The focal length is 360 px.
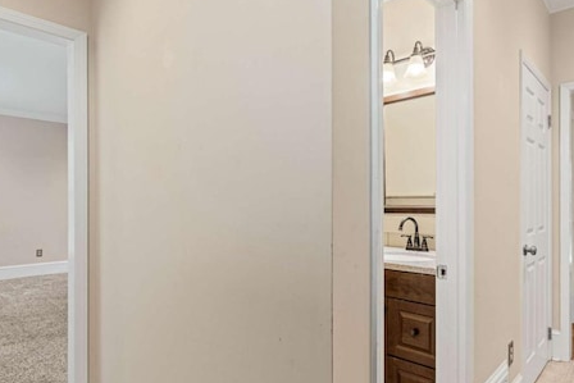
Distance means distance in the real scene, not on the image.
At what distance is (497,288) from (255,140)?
4.65 ft

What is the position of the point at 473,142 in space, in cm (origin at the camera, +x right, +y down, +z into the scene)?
(78, -20, 143)

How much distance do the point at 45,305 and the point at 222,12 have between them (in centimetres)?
465

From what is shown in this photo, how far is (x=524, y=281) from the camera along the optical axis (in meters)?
2.02

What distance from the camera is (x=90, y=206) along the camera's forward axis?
2.01 meters

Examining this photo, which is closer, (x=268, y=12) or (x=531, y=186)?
(x=268, y=12)

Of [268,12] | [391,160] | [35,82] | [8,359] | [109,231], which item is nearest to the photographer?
[268,12]

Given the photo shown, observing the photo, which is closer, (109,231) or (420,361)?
(420,361)

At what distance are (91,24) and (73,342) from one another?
64.5 inches

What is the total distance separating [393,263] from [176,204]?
103cm

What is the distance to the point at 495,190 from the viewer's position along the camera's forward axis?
1639mm

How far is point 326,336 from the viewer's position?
0.82 m

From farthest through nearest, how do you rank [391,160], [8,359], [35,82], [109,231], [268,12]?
1. [35,82]
2. [8,359]
3. [391,160]
4. [109,231]
5. [268,12]

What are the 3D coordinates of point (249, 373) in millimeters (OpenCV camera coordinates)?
(-105, 527, 1041)

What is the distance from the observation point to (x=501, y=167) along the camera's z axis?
1.72 meters

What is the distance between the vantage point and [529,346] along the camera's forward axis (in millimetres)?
2116

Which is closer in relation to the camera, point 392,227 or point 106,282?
point 106,282

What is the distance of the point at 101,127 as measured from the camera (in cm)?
198

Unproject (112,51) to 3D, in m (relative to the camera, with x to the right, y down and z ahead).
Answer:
(-0.82, -0.66, 1.89)

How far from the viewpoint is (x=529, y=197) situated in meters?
2.14

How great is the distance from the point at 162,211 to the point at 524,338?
2158 mm

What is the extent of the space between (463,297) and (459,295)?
18 millimetres

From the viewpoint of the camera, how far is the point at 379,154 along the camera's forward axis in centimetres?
90
